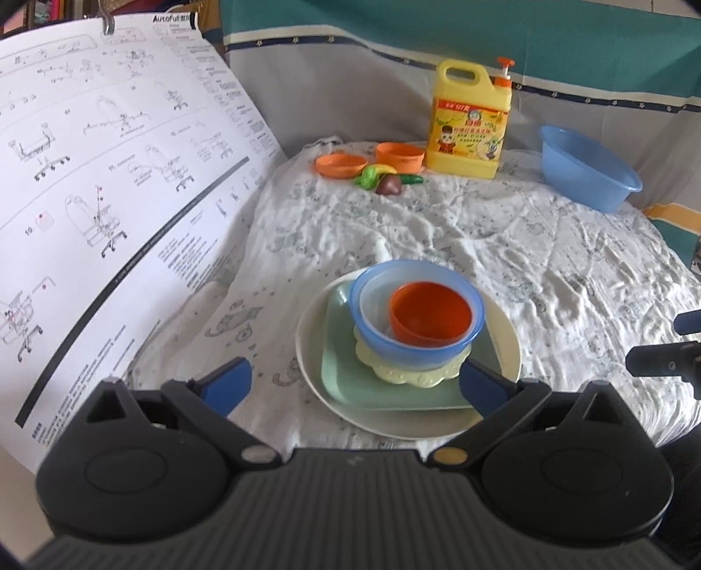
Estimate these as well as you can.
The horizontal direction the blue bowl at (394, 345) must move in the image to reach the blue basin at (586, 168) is right.
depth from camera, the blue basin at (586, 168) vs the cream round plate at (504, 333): farther
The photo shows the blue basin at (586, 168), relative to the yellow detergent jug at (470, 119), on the right.
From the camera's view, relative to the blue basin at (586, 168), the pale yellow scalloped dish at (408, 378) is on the left.
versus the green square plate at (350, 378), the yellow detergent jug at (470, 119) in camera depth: farther
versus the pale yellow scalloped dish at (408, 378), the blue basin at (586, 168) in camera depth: farther
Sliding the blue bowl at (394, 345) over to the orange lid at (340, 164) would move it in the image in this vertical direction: up.
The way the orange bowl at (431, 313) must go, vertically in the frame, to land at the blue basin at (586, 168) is up.
